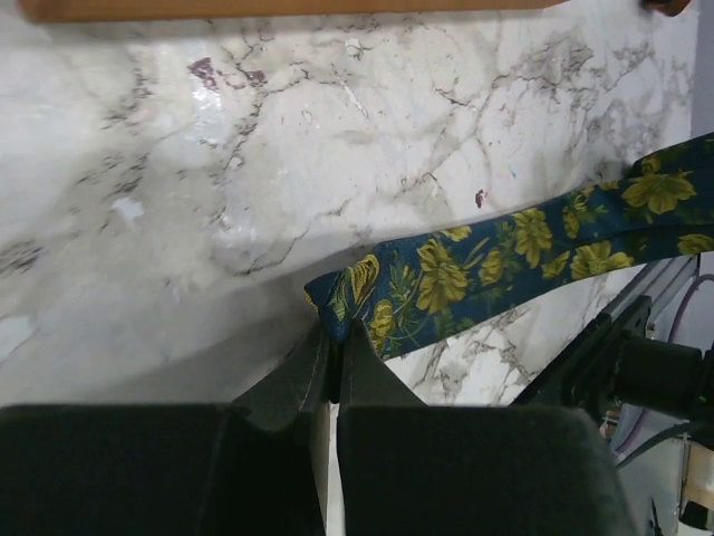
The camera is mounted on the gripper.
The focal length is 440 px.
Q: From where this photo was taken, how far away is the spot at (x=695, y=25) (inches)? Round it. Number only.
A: 19
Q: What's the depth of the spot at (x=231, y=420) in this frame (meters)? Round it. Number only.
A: 0.04
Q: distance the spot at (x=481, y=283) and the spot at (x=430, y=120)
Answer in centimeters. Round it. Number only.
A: 9
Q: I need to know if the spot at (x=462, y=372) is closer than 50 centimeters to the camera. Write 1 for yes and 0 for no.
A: 1
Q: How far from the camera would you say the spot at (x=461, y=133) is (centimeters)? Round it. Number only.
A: 22
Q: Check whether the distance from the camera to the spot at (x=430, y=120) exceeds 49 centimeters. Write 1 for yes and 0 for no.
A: 0
